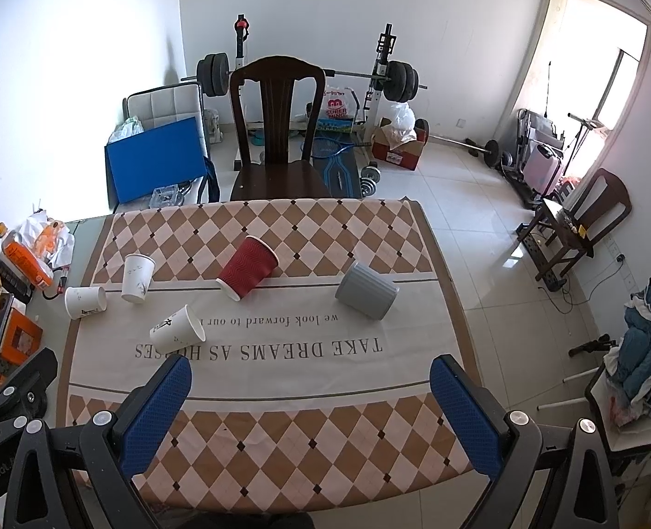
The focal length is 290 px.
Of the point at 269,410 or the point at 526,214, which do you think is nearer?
the point at 269,410

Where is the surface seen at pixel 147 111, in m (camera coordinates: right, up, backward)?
(-0.865, 0.771, -1.061)

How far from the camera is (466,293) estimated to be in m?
1.539

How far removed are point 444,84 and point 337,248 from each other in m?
2.388

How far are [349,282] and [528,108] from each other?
3170mm

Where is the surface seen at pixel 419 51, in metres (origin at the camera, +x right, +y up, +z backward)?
(0.810, 1.787, -1.797)

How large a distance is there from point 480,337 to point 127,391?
5.187 feet

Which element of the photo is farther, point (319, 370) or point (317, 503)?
point (319, 370)

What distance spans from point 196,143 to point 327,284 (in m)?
0.988

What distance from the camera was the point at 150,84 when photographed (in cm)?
123.9

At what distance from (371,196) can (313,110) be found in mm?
849

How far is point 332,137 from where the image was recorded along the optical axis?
6.547 feet

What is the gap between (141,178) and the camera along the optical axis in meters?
1.049

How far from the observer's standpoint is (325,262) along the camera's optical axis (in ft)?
2.090

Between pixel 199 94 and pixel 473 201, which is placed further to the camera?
pixel 473 201

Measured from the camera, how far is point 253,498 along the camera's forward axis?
1.123 ft

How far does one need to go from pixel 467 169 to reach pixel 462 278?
138.1 cm

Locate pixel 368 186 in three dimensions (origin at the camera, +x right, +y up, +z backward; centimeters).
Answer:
(28.7, 52.2, -184.4)

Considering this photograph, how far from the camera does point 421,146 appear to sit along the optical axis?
79.30 inches

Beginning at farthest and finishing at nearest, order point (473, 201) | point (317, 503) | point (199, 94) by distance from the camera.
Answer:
point (473, 201) → point (199, 94) → point (317, 503)

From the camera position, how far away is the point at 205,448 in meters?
0.383

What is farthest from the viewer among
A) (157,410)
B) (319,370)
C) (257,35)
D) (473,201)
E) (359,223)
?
(473,201)

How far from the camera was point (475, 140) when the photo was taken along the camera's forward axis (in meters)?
2.590
